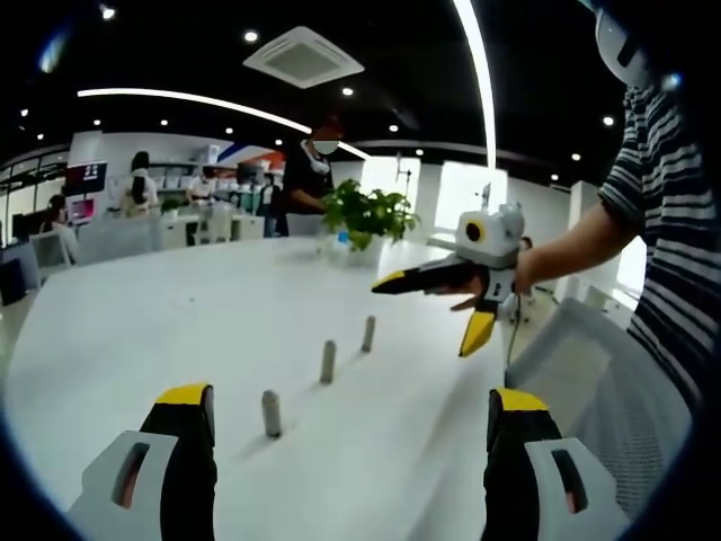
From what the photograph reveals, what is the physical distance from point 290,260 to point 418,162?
5151 mm

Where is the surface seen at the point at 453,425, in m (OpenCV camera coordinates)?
(0.111, 0.166, 0.218)

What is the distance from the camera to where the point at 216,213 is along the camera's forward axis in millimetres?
2376

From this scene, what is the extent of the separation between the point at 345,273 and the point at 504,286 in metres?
0.59

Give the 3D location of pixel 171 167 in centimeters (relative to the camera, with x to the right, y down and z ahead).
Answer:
(-362.6, -221.8, 326.4)

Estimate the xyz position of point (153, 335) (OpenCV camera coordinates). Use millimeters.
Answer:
(-329, 90, 278)

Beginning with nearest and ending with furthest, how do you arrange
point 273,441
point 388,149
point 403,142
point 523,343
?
1. point 273,441
2. point 523,343
3. point 403,142
4. point 388,149

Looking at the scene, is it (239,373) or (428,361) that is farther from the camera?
(428,361)

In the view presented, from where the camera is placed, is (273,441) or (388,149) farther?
(388,149)

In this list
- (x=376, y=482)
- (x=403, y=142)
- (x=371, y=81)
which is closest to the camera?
(x=376, y=482)

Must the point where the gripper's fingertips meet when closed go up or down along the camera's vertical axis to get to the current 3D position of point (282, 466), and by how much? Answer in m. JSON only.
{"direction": "down", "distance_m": 0.104}

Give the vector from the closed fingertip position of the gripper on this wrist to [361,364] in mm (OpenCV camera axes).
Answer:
(4, 62, 209)

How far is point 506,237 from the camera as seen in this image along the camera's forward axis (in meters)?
0.23

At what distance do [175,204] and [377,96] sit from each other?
367.2 cm

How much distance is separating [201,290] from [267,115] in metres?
4.50

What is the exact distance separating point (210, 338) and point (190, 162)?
16.724 feet

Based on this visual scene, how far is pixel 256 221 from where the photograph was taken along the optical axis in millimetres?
3152

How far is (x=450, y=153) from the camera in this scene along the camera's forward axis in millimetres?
4477

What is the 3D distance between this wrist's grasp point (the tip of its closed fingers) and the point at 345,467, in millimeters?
119

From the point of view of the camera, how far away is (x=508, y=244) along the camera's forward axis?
0.767 ft

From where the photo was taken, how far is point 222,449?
0.15 meters

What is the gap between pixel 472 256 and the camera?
10.83 inches

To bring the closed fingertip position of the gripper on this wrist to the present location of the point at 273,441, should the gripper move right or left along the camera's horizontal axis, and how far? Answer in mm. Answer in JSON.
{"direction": "left", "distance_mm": 82}

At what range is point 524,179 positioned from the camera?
366.7 cm

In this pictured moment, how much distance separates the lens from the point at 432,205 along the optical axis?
4846mm

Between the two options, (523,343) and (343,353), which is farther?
(523,343)

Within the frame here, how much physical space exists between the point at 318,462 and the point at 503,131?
14.983ft
